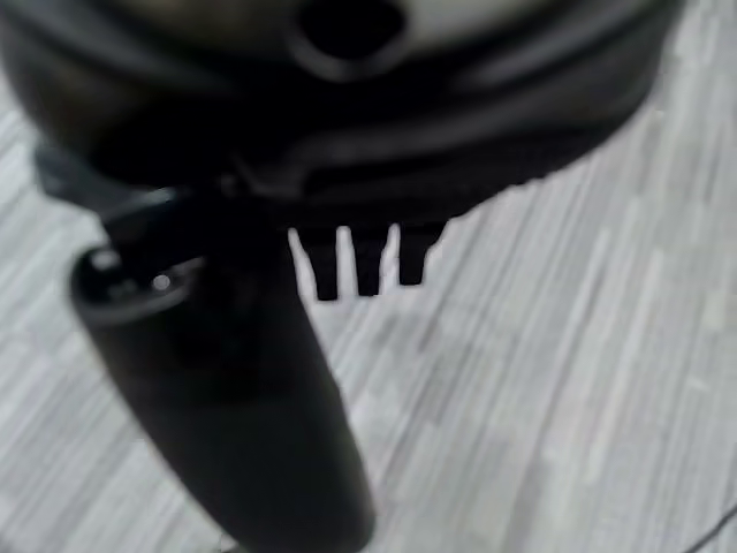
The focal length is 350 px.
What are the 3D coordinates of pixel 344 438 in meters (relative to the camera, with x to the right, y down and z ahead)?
(-0.006, 0.042, 0.096)

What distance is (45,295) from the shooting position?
2.013 feet

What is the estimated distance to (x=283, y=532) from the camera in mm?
96

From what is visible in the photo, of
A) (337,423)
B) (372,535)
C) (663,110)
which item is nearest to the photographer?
(337,423)

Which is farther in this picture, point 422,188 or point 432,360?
point 432,360

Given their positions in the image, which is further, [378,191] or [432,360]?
[432,360]

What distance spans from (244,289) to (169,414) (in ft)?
0.10

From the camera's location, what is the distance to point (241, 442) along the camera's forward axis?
0.08 metres

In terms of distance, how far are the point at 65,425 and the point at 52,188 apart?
703mm

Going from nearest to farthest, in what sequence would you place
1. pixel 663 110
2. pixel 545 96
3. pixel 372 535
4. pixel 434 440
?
1. pixel 545 96
2. pixel 372 535
3. pixel 434 440
4. pixel 663 110

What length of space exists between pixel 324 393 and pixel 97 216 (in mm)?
59

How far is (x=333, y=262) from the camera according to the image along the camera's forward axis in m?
0.12

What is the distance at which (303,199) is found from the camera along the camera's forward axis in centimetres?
5.9

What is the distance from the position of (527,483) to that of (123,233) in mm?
701

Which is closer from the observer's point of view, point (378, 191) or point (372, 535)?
point (378, 191)

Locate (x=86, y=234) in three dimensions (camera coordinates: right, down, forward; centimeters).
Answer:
(-52.0, -10.0, 64.3)

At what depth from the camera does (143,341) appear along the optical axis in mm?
59

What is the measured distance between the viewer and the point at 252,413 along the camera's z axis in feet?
0.25

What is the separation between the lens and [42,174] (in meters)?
0.06

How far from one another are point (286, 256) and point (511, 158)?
4.9 cm

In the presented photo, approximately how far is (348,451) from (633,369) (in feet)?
2.53

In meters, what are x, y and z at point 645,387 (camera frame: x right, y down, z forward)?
(0.520, 0.186, 0.650)

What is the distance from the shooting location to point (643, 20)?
42mm
